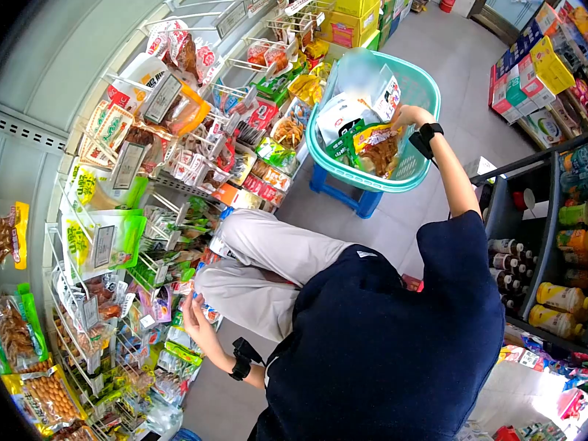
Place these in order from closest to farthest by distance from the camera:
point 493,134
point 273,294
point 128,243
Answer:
point 128,243 < point 273,294 < point 493,134

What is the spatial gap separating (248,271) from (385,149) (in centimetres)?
58.5

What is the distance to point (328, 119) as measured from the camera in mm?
521

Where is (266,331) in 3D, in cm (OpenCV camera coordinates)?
(-8.2, 31.0, 57.9)

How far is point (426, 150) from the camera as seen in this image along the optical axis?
1.343 feet

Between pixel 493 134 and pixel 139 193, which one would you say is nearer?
pixel 139 193

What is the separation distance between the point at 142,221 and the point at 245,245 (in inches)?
11.63

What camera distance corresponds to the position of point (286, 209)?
3.798ft

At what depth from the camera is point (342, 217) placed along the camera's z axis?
1.167 meters

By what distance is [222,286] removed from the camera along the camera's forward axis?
59.3cm

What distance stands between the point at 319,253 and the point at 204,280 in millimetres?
334

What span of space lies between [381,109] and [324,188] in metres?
0.603

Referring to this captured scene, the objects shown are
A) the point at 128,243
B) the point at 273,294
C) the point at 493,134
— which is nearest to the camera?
the point at 128,243

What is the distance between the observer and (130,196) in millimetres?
436

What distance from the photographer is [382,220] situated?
115.9 centimetres

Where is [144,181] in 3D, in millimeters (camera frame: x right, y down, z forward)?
(-377, -95, 473)

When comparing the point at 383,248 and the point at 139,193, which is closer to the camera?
the point at 139,193

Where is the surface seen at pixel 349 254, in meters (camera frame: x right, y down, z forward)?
(0.148, 0.090, 0.588)

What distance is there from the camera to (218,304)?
0.585 metres

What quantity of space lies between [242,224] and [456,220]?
1.711ft

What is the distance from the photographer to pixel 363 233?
3.706 feet

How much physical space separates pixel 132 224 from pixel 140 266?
0.244 m
